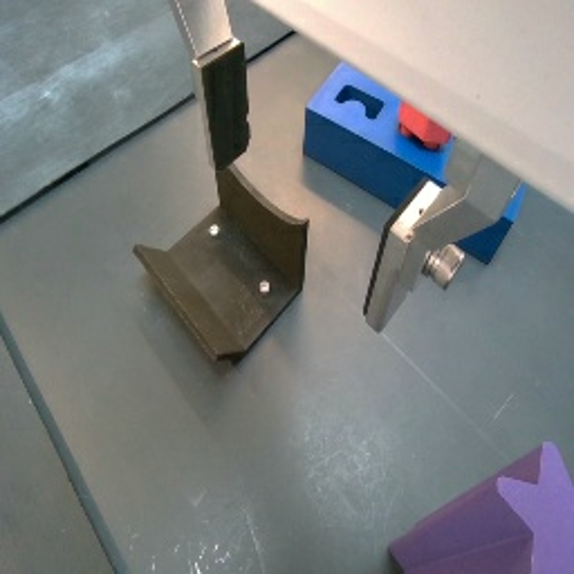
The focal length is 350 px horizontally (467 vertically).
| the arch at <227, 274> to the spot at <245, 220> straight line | 4.6 cm |
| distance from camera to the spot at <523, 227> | 38.3 cm |
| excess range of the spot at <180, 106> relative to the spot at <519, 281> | 12.1 cm |
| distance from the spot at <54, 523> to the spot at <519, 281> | 43.0 cm |
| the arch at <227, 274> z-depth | 34.4 cm |
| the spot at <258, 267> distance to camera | 34.8 cm |
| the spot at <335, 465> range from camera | 27.5 cm |
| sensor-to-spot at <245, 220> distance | 35.5 cm |
